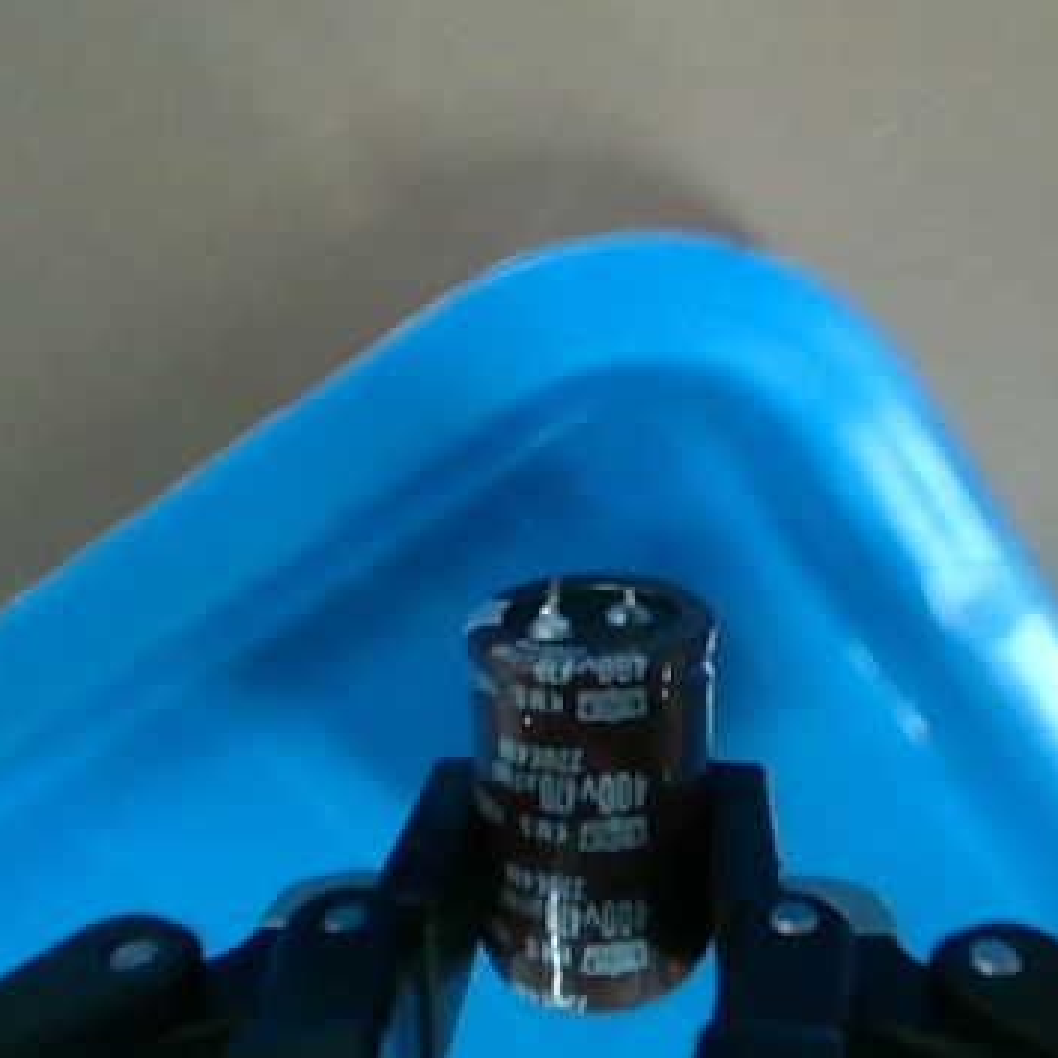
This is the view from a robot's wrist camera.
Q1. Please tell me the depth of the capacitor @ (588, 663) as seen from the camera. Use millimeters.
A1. Maybe 124 millimeters.

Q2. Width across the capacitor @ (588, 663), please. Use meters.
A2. 0.027 meters

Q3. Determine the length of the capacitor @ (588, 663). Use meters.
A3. My estimate is 0.050 meters.

